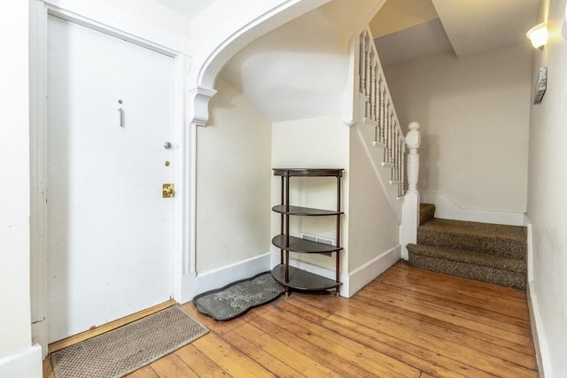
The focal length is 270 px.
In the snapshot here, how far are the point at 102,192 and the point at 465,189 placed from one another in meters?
3.92

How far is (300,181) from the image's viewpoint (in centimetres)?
248

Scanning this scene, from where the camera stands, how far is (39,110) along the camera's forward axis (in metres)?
1.37

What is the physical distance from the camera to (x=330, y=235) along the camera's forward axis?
2.30 meters

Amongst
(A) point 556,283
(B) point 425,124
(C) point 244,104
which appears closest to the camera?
(A) point 556,283

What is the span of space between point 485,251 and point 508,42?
2.40m

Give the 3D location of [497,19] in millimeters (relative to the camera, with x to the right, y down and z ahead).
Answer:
(2092, -1664, 2658)

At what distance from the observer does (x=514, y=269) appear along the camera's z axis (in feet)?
7.73

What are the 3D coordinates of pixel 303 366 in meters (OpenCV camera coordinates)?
(0.10, 0.91, 1.40)

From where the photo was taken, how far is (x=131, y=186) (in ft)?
5.85

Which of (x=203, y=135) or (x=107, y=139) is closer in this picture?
(x=107, y=139)

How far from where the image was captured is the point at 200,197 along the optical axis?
206 cm

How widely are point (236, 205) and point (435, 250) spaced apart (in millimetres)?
2093

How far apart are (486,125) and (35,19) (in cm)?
425

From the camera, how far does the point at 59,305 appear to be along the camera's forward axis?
1538 millimetres

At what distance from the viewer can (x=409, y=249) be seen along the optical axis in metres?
2.92

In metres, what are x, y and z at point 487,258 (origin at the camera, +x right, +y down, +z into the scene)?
(1.93, 0.66, 2.56)

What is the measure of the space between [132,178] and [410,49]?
375 centimetres

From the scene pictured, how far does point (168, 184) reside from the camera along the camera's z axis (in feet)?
6.41

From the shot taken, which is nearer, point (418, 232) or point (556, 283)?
point (556, 283)

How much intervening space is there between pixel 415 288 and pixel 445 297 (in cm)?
24

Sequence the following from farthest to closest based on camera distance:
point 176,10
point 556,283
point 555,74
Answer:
point 176,10 > point 555,74 > point 556,283

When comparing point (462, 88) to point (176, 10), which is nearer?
point (176, 10)
